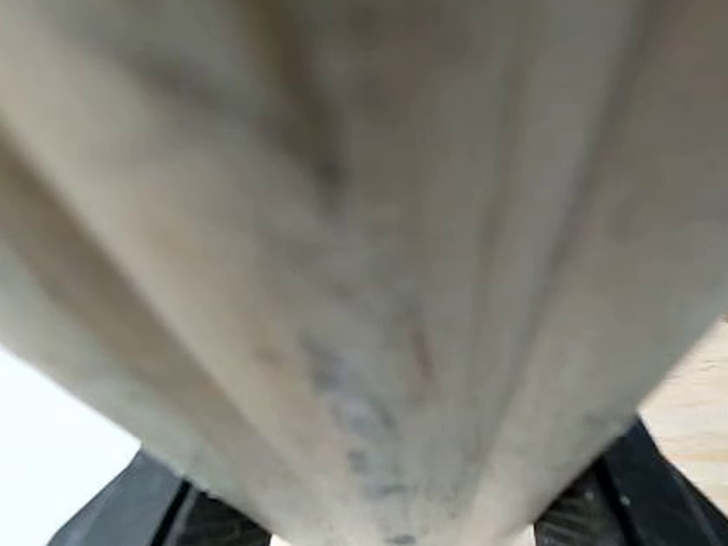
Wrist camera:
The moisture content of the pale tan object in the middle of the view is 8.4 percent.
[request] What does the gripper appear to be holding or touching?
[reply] It appears to be holding a bundle of long, pale tan pieces that look like wood.
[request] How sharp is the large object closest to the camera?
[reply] Blurry and out of focus
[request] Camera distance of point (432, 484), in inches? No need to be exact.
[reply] Roughly 2 inches
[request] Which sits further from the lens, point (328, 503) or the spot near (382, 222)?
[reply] Point (328, 503)
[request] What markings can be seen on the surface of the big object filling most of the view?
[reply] Dark smudges and a small reddish mark
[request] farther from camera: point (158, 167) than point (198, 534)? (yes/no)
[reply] No
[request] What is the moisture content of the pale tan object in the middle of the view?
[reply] Its moisture content is 8.4 percent.
